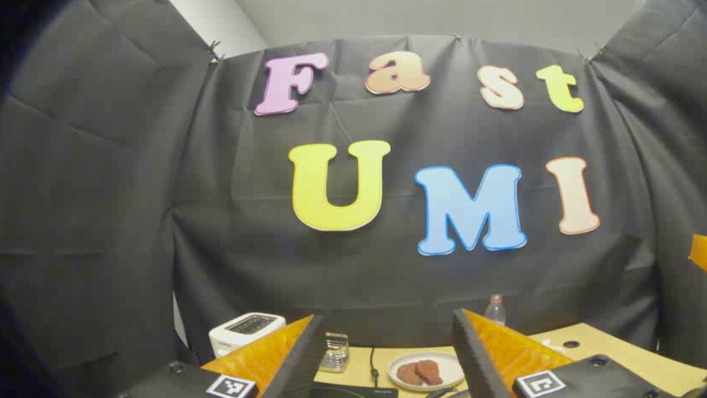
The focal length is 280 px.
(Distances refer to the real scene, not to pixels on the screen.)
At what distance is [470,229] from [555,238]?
33.0 cm

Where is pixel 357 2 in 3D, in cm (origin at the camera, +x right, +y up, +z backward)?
(-3.0, 196.8, -181.0)

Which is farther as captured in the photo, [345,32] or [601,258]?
[345,32]

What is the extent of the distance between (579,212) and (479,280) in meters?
0.485

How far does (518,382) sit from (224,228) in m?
1.011

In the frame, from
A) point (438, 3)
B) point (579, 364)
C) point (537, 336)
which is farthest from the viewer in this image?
point (438, 3)

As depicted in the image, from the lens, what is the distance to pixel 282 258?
0.875m

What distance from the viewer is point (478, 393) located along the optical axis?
7.1cm

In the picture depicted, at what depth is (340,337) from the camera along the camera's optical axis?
694 millimetres

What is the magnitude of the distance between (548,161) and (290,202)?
957 mm

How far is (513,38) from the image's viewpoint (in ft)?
6.004

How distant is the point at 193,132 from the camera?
102.1cm

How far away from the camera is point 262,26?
209.0 cm

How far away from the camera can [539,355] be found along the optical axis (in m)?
0.075

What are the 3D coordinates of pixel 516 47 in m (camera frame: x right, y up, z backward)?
(0.746, 0.828, -0.926)

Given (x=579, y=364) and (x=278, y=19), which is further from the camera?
(x=278, y=19)

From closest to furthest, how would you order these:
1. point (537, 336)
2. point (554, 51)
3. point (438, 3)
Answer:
1. point (537, 336)
2. point (554, 51)
3. point (438, 3)

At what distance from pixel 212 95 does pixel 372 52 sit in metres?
0.757

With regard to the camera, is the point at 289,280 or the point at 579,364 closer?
the point at 579,364

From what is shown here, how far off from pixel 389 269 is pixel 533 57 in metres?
1.268

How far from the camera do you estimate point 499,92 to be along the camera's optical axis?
2.977ft

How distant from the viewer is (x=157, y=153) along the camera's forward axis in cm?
85.8

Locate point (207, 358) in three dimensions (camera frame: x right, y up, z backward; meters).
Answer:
(-0.636, -0.746, -0.826)
